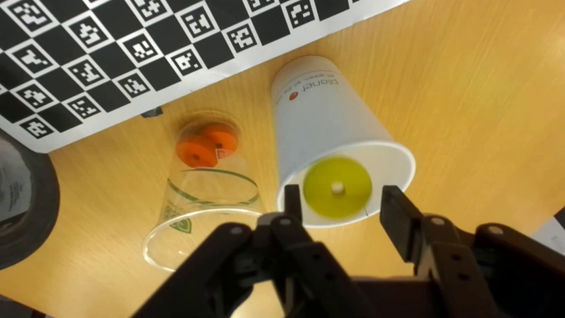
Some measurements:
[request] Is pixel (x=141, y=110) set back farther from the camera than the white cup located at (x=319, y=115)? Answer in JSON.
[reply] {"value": true}
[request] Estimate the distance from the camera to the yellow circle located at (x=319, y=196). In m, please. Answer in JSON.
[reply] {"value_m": 0.185}
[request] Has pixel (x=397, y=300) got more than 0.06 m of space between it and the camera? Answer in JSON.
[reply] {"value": true}
